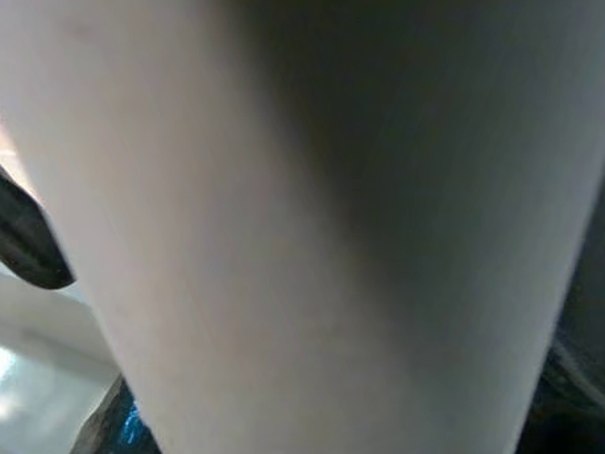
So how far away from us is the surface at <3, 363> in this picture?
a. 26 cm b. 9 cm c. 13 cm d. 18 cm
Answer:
d. 18 cm
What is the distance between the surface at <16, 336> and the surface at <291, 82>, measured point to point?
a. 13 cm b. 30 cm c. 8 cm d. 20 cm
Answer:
d. 20 cm
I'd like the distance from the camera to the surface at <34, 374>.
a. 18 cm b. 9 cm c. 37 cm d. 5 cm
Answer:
a. 18 cm
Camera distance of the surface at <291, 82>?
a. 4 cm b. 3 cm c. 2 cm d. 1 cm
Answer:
a. 4 cm
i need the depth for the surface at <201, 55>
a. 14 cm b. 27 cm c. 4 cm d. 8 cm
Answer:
c. 4 cm
